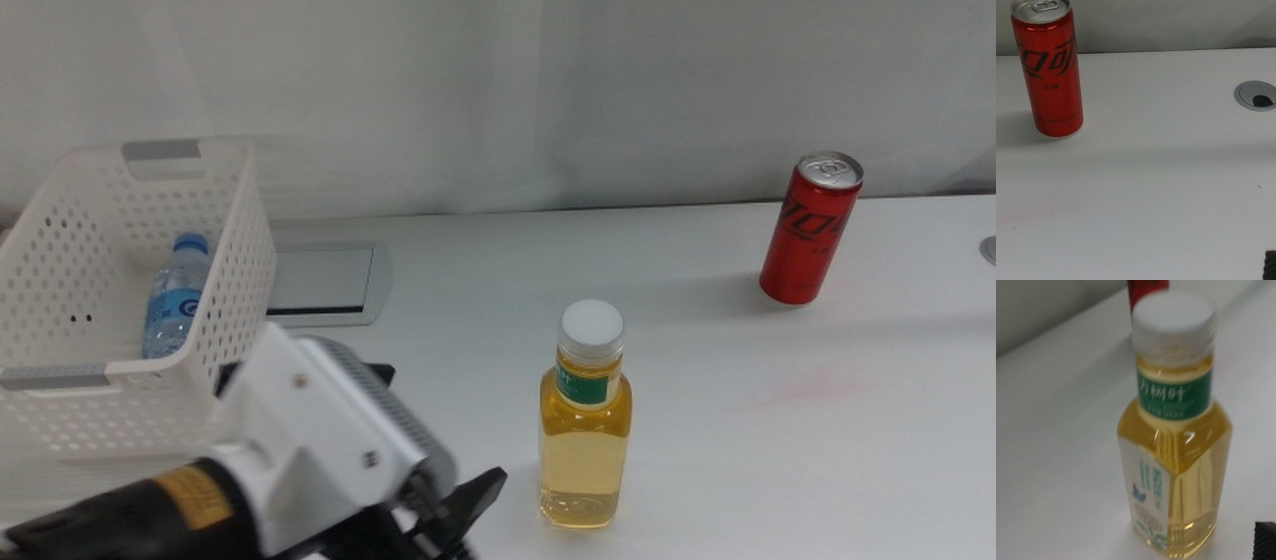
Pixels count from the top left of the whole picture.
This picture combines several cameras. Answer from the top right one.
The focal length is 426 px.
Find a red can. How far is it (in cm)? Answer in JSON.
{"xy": [1048, 65], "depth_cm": 40.5}
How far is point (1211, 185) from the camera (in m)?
0.440
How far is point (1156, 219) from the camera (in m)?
0.412
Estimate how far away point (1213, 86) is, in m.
0.549
